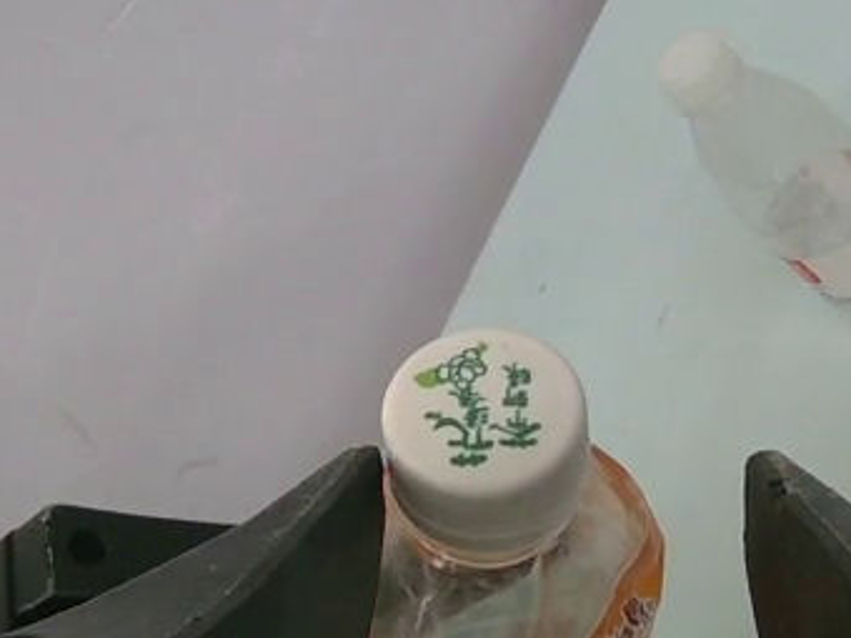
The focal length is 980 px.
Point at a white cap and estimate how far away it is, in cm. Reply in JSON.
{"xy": [484, 414], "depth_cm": 14.6}
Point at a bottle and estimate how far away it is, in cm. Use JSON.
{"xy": [794, 171], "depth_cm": 43.2}
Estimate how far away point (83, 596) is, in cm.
19.5
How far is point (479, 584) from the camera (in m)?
0.16
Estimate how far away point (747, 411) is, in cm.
59.2
